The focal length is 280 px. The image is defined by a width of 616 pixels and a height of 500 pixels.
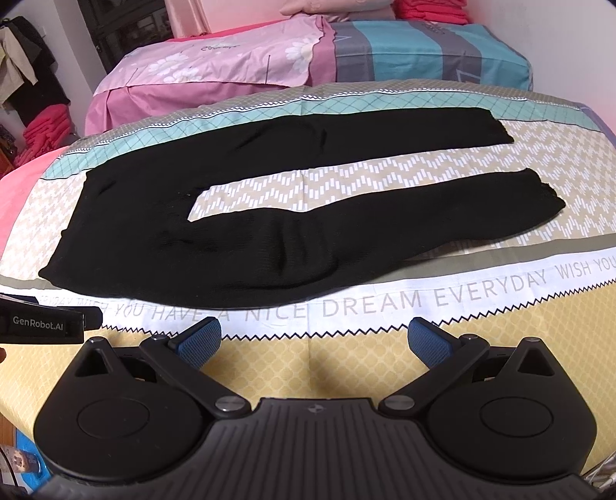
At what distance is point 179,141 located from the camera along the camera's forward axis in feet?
1.578

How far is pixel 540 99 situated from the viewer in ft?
1.516

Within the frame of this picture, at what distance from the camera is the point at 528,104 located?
17.31 inches

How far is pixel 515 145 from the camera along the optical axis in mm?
381

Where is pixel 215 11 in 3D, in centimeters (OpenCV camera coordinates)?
(-55.0, -132.2, 111.6)

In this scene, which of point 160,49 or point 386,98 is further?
point 160,49

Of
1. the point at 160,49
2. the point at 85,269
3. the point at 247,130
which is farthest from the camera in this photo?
the point at 160,49

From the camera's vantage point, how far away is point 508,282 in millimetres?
254

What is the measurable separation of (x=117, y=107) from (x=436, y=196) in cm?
123.1

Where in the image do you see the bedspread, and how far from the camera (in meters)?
(347, 369), 0.234 meters

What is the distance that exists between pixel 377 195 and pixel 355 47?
0.787 metres

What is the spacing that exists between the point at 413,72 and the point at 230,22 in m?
1.092

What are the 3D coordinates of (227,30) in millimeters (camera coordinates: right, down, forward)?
(-469, -1179, 1167)

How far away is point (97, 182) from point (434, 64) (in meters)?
1.076

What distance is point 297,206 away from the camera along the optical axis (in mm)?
362

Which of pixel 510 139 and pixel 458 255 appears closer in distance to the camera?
pixel 458 255

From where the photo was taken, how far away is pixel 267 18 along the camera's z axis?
1171mm

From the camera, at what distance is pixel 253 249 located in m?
0.309
